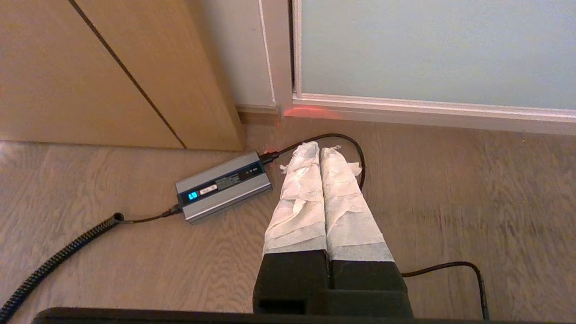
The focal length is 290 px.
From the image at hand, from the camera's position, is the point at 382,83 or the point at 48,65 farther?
the point at 382,83

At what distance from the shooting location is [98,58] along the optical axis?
49.2 cm

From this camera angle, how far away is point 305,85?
758 mm

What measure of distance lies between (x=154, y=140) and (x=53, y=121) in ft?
0.73

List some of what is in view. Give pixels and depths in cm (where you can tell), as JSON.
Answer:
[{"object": "wardrobe door", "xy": [432, 50], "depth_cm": 60.6}, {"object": "coiled cord", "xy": [59, 258]}, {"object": "grey charger box", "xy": [223, 186], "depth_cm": 70.6}]

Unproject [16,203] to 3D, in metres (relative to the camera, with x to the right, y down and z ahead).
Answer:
(-0.703, 0.099, 0.761)

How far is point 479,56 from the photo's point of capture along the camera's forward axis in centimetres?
60.7

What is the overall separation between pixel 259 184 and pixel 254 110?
0.22 metres

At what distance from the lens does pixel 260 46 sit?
608 mm

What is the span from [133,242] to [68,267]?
0.520 ft

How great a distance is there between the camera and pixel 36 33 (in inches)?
17.84

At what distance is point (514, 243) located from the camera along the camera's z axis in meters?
0.68

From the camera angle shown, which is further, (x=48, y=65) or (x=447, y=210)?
(x=447, y=210)

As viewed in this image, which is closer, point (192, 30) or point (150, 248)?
point (192, 30)

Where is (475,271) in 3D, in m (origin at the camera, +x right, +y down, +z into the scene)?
(0.426, 0.240, 0.661)

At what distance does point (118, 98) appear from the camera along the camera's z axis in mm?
592

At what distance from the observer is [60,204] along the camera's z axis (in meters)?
0.75

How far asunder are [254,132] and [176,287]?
432 mm
